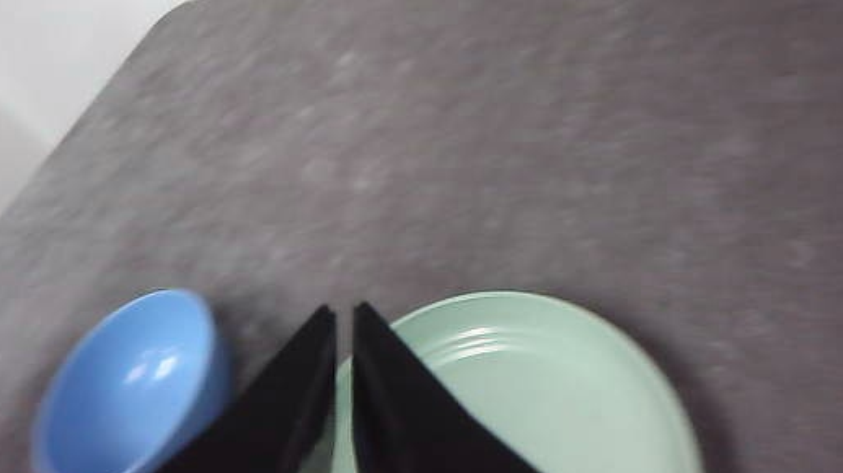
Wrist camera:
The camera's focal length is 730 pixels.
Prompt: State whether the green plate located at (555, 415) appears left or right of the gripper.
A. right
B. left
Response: A.

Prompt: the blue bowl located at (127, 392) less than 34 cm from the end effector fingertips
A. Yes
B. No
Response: B.

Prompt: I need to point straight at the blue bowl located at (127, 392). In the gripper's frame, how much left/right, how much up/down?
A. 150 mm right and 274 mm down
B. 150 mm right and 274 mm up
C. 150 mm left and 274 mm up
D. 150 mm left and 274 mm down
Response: D.

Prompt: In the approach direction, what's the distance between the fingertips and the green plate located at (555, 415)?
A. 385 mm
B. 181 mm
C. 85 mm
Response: B.

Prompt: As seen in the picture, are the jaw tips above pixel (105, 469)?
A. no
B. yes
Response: B.

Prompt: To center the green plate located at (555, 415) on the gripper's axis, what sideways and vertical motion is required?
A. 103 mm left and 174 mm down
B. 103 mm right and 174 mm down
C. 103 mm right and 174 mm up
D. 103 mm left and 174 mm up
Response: B.

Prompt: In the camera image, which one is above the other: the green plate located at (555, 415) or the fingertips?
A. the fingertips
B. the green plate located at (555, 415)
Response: A.

